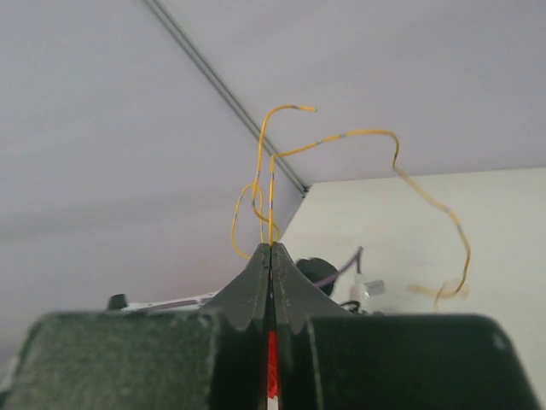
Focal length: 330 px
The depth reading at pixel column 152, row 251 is 91 centimeters.
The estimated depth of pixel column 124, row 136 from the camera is 85 centimeters.
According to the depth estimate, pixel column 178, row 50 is 94 centimeters from the camera.
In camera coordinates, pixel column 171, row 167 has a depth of 94 centimeters.
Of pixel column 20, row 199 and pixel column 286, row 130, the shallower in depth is pixel column 20, row 199.
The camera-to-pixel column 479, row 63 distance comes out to 62 centimeters.
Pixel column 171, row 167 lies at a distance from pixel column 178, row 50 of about 33 centimeters.
